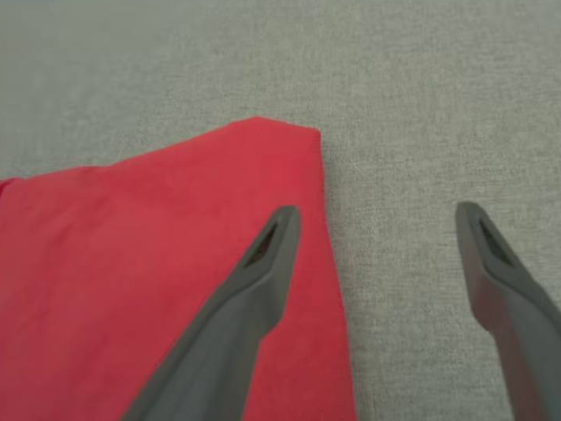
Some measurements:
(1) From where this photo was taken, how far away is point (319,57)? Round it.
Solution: The camera is 23 cm from point (319,57).
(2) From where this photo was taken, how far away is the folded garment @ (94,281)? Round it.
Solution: The camera is 18 cm from the folded garment @ (94,281).
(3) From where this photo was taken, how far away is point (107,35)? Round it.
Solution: The camera is 32 cm from point (107,35).
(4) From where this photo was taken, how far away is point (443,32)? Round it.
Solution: The camera is 21 cm from point (443,32).
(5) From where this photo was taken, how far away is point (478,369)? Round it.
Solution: The camera is 14 cm from point (478,369).
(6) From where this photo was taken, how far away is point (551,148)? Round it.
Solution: The camera is 16 cm from point (551,148).
